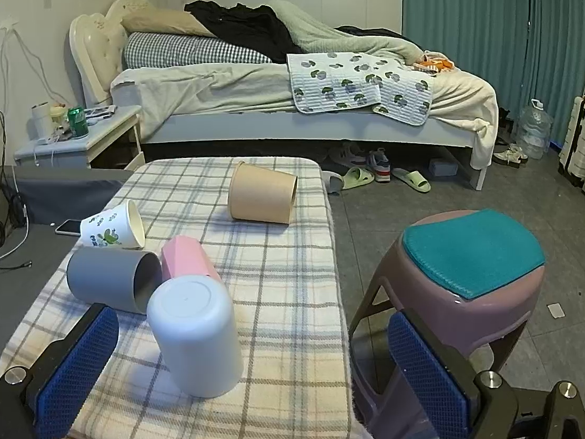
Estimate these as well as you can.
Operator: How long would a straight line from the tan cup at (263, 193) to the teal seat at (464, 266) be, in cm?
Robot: Straight line: 34.0cm.
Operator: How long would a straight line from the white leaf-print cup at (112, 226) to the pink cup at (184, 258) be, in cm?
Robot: Straight line: 13.6cm.
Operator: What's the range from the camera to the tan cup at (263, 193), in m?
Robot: Roughly 0.442m from the viewpoint.
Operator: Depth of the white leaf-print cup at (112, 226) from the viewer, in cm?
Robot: The depth is 40.5cm.
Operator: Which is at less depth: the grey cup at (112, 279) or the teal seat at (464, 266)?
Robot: the grey cup
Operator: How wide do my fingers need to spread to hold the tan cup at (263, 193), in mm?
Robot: roughly 91mm
